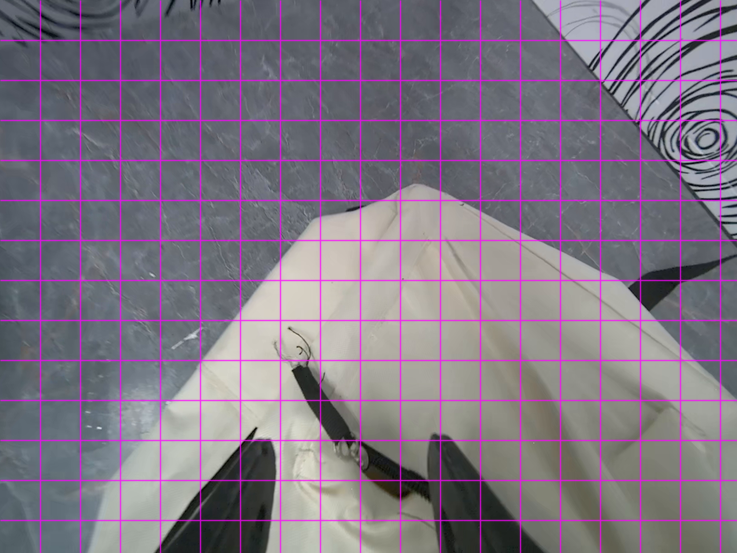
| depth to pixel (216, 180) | 28.1cm |
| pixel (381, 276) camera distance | 21.8cm |
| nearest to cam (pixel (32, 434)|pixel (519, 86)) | pixel (32, 434) |
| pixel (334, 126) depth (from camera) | 32.3cm |
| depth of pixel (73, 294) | 23.0cm |
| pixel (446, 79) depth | 37.0cm |
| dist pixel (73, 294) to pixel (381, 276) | 24.2cm |
